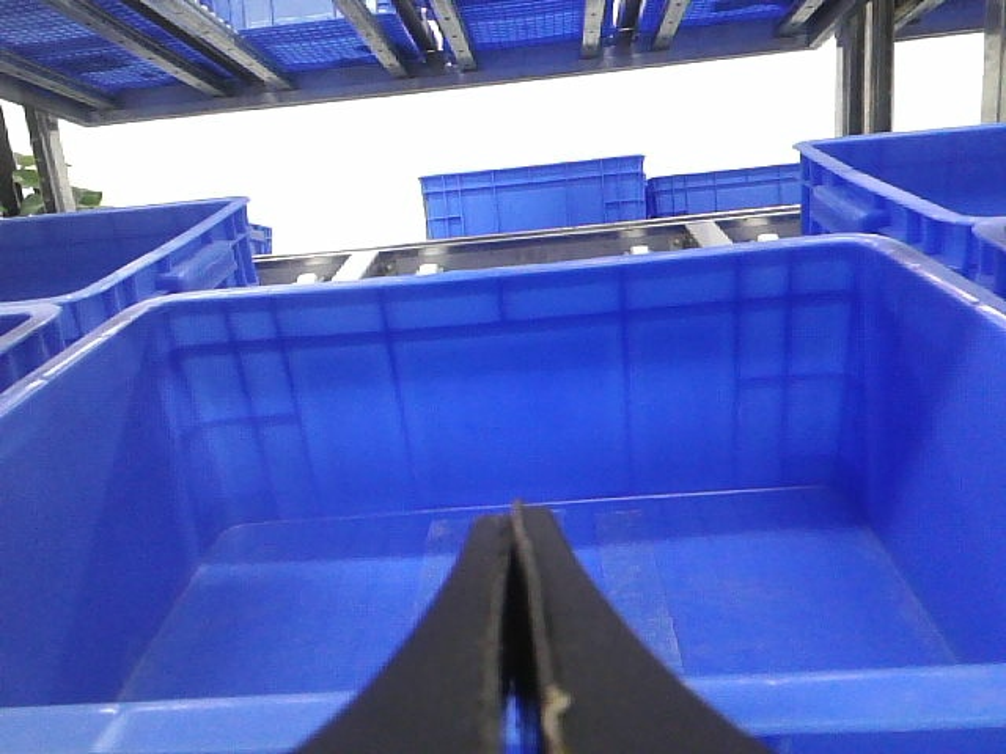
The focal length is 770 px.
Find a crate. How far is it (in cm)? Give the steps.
Pixel: (588, 192)
Edges: (426, 208), (645, 186)
Size in pixels = sqrt((645 - 426)^2 + (208 - 186)^2) = 220 px
Real size ≈ 42.0 cm
Depth = focal length * real size / size in pixels = 770 * 42.0 / 220 = 147.0 cm
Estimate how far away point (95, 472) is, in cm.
38.3
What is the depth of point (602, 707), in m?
0.067
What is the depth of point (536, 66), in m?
2.042
